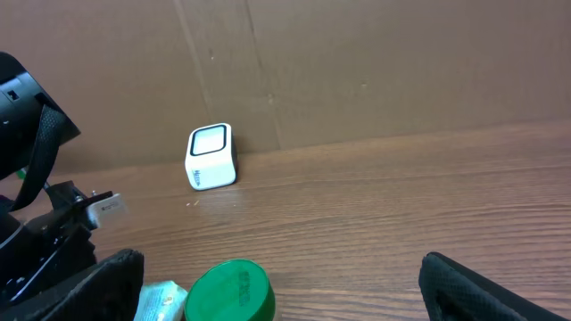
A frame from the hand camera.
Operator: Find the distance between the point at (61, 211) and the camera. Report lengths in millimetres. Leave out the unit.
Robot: 244
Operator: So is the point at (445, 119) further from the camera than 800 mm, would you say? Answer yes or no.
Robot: No.
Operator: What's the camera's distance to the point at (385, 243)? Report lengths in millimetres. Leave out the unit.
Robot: 340
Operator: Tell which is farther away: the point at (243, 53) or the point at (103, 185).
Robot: point at (103, 185)
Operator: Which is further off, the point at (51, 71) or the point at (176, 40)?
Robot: point at (51, 71)
